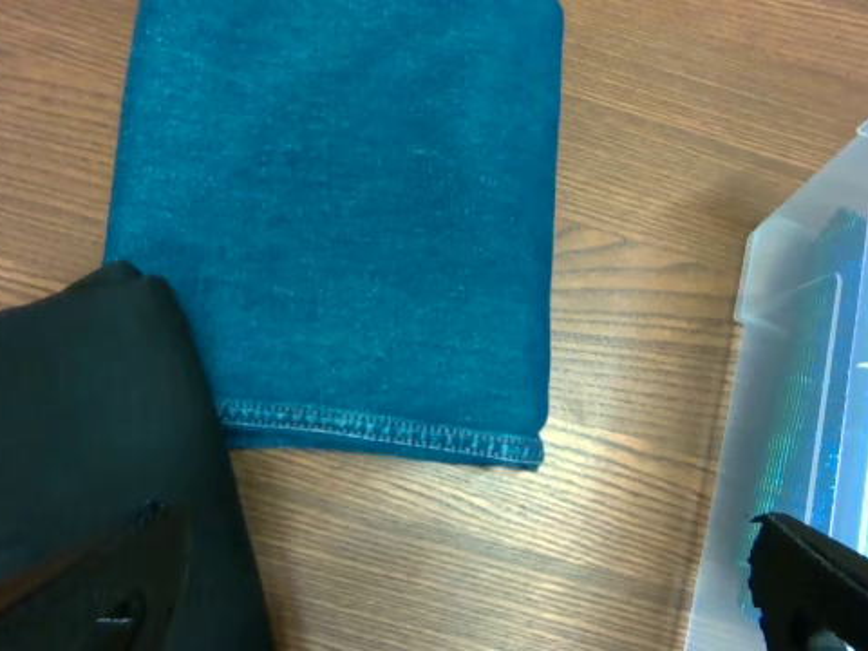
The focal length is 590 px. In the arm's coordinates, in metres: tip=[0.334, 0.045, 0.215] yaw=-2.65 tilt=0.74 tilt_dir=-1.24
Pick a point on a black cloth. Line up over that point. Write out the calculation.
Black cloth: at (56, 425)
Going straight down, the gripper lands at: (403, 505)
Error right in the image ~ -0.141 m
Error up in the image ~ 0.030 m
Image right, in the arm's axes = (cos(yaw), sin(yaw)) = (cos(-2.65), sin(-2.65)) = (-0.882, -0.472)
Image up, in the arm's axes = (-sin(yaw), cos(yaw)) = (0.472, -0.882)
Move = error right * image right + error up * image up = -0.141 * (-0.882, -0.472) + 0.030 * (0.472, -0.882) = (0.139, 0.040) m
Target = tip + move = (0.334, 0.045) + (0.139, 0.040) = (0.473, 0.085) m
Distance to move = sqrt(0.139**2 + 0.040**2) = 0.145 m
Lined up already (within 0.02 m)? 0.145 >= 0.02, so no
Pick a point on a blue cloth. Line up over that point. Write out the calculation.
Blue cloth: at (339, 161)
Going straight down, the gripper lands at: (403, 505)
Error right in the image ~ -0.040 m
Error up in the image ~ 0.164 m
Image right, in the arm's axes = (cos(yaw), sin(yaw)) = (cos(-2.65), sin(-2.65)) = (-0.882, -0.472)
Image up, in the arm's axes = (-sin(yaw), cos(yaw)) = (0.472, -0.882)
Move = error right * image right + error up * image up = -0.040 * (-0.882, -0.472) + 0.164 * (0.472, -0.882) = (0.113, -0.126) m
Target = tip + move = (0.334, 0.045) + (0.113, -0.126) = (0.447, -0.081) m
Distance to move = sqrt(0.113**2 + (-0.126)**2) = 0.169 m
Lined up already (within 0.02 m)? 0.169 >= 0.02, so no
